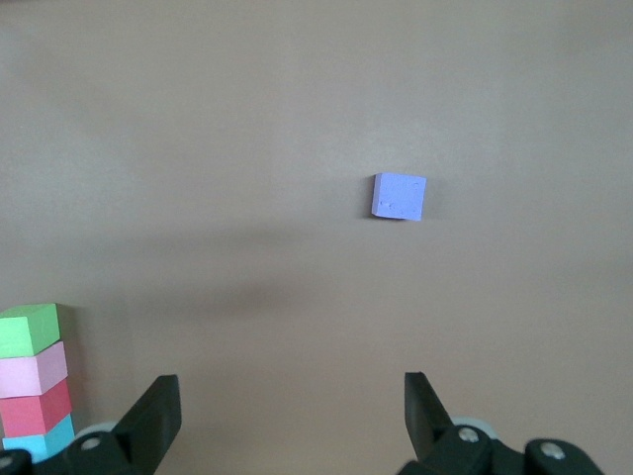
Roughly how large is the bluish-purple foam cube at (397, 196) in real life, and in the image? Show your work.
Physical span ≈ 6.4 cm
Opposite edges: (374, 194), (422, 199)
Span in pixels = √((422 − 374)² + (199 − 194)²) = 48 px
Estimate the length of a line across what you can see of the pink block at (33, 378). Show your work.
Physical span ≈ 5.5 cm
Opposite edges: (27, 357), (39, 395)
Span in pixels = √((39 − 27)² + (395 − 357)²) = 40 px
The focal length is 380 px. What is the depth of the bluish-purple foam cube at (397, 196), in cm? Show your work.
Depth = focal length × physical span ÷ span in pixels = 380 × 6.4 ÷ 48 = 50.7 cm
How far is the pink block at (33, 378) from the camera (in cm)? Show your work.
Depth = focal length × physical span ÷ span in pixels = 380 × 5.5 ÷ 40 = 52.2 cm
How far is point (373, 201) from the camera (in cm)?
55.1
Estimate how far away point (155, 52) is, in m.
0.55
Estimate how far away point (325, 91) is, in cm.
55.4
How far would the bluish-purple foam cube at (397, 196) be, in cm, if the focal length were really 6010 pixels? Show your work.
Depth = focal length × physical span ÷ span in pixels = 6010 × 6.4 ÷ 48 = 801.3 cm
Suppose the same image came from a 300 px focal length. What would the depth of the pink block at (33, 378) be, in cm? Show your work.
Depth = focal length × physical span ÷ span in pixels = 300 × 5.5 ÷ 40 = 41.2 cm
